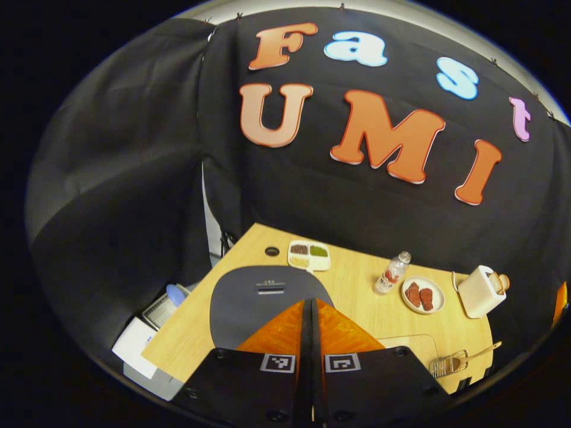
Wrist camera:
which farther the small bottle at pixel (392,274) vs the surface at (332,270) = the surface at (332,270)
the wooden table at pixel (356,302) depth = 50.9 centimetres
nearer of the surface at (294,233) and the surface at (235,238) = the surface at (294,233)
the surface at (327,119) z-depth = 63.2 centimetres
distance between the wooden table at pixel (356,302) and the small bottle at pixel (392,274) = 15.1 centimetres
depth to the surface at (157,182) = 70.7 centimetres
